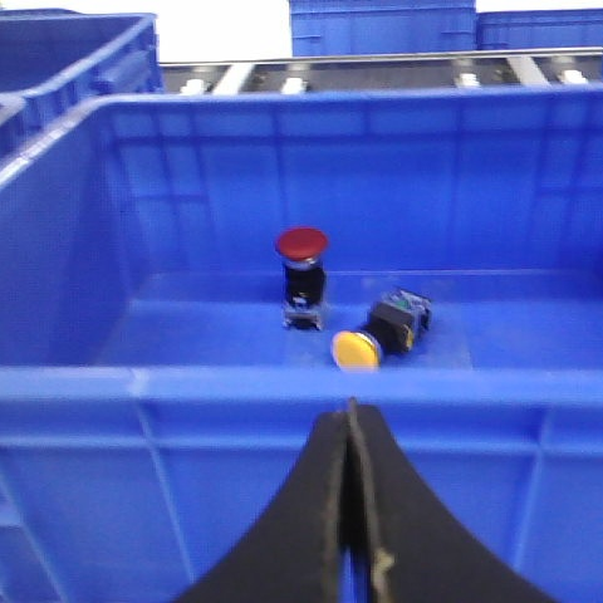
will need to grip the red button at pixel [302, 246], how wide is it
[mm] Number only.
39
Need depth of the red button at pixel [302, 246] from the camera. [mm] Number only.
450
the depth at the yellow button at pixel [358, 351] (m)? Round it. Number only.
0.43
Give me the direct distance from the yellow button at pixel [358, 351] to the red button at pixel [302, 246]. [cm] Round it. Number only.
9
